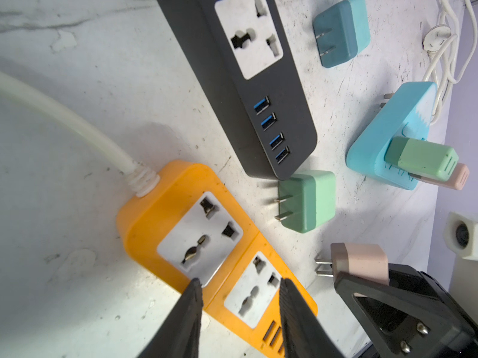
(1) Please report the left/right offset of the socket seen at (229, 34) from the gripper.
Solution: 0.5cm to the left, approximately.
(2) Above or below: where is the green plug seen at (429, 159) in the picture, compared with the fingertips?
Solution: In the picture, the green plug seen at (429, 159) is above the fingertips.
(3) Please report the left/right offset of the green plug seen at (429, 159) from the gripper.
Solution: 16.7cm to the right, approximately.
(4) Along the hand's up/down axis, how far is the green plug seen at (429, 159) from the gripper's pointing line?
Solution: Estimate: 2.0cm up.
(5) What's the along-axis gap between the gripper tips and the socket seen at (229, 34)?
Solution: I'd say 5.5cm.
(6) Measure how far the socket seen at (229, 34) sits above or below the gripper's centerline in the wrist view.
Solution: Looks like 10.2cm up.
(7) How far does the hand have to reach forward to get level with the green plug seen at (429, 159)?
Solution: 10.3cm ahead.
